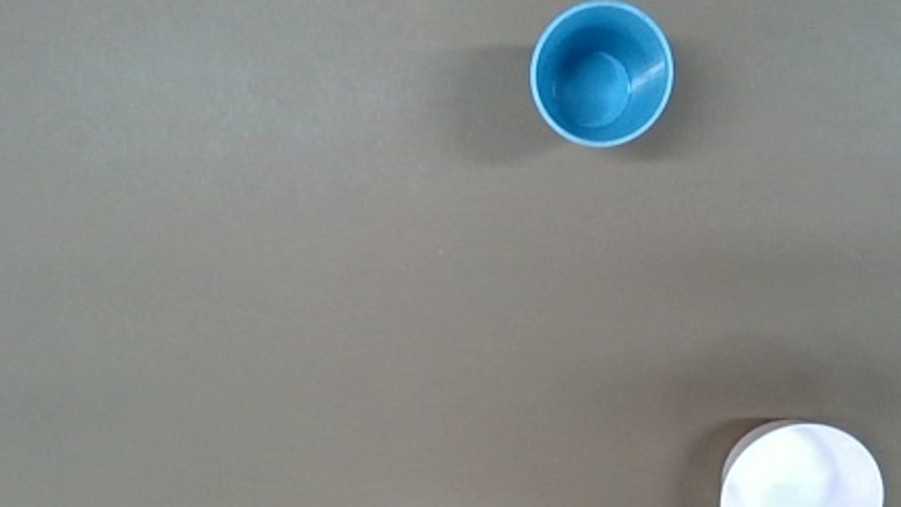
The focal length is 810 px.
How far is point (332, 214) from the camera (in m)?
0.589
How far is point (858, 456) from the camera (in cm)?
59.5
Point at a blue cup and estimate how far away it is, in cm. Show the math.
Location: (603, 73)
Edge pixels: (601, 1), (601, 145)
Span in pixels = 145 - 1 = 144 px
True span ≈ 9.1 cm
Depth = focal length × true span / span in pixels = 810 × 9.1 / 144 = 51.2 cm
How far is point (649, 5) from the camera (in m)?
0.558
